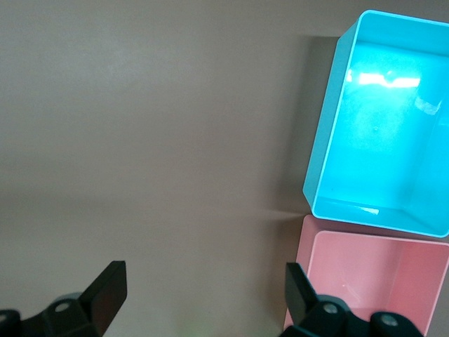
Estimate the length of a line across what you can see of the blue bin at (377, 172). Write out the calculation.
Actual size ≈ 32.3 cm
Edge pixels: (373, 226), (407, 17)
Size in the image = sqrt((407 - 373)^2 + (226 - 17)^2) = 212 px
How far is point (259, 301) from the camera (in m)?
0.61
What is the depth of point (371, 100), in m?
0.51
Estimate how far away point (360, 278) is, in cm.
58.9
